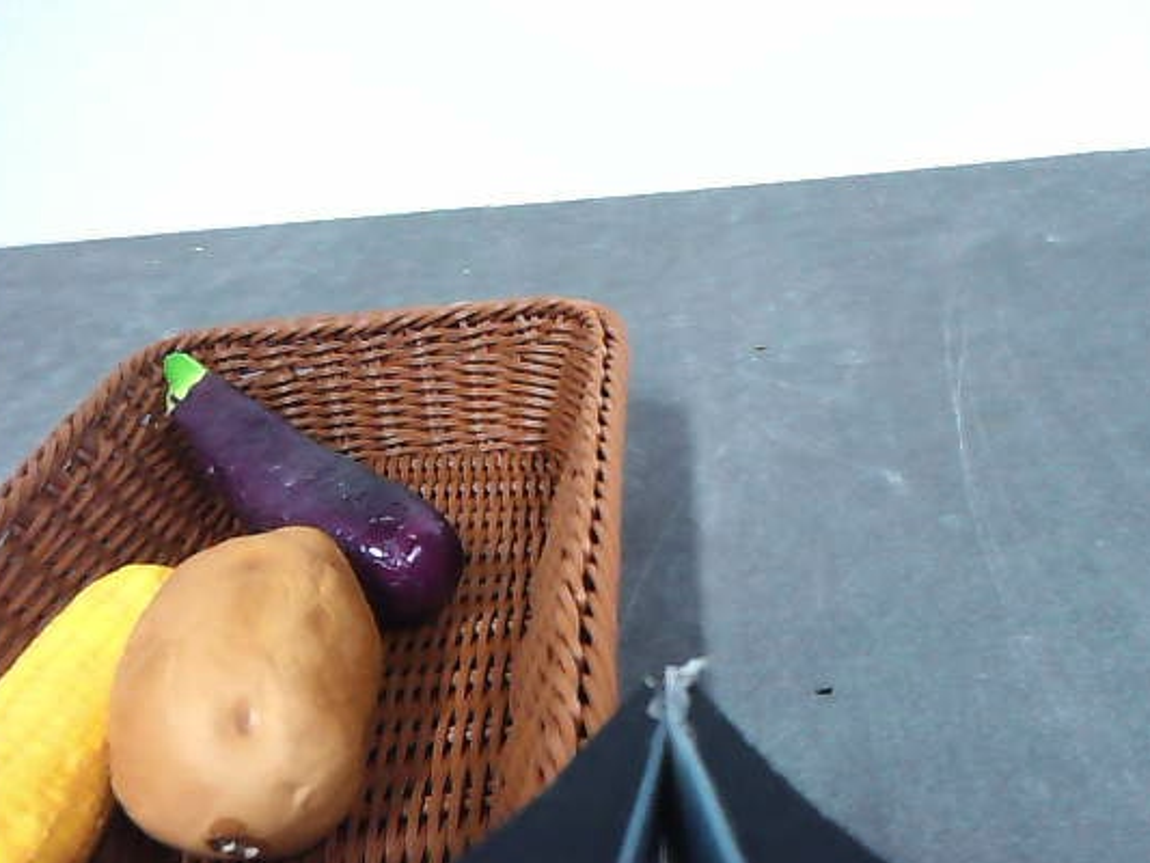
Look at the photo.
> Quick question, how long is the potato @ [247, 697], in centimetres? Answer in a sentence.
The longest side of the potato @ [247, 697] is approximately 8.2 cm.
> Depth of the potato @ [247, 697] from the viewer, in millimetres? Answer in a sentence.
Along the camera's viewing axis, the potato @ [247, 697] is 219 mm out.
